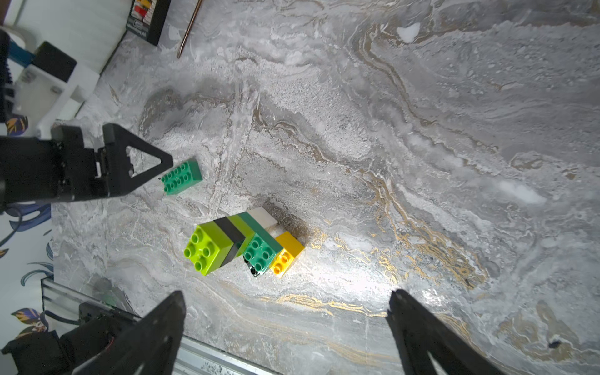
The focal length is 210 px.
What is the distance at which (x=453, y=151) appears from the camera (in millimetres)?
209

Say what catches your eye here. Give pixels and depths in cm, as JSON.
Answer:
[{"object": "part-built giraffe", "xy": [239, 244], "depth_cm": 21.1}]

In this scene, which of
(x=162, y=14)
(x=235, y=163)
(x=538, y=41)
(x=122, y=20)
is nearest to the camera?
(x=538, y=41)

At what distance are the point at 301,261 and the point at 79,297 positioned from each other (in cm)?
57.5

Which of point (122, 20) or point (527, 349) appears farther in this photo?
point (122, 20)

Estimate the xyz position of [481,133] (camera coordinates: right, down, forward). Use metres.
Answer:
(0.182, -0.044, 0.200)

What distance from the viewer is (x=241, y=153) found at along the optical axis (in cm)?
30.7

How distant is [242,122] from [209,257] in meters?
0.187

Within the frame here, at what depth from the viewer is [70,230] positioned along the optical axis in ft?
1.635

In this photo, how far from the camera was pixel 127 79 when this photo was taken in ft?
1.327

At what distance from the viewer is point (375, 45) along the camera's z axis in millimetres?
234

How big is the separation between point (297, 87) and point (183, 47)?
222 mm

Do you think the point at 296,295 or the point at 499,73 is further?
the point at 296,295

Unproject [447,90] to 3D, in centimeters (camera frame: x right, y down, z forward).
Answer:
(15.7, -8.6, 20.9)

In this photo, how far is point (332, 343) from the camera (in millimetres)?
261

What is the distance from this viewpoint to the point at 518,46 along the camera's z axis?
188mm

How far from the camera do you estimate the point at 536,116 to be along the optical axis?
0.606 feet

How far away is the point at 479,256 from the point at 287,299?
0.219 m
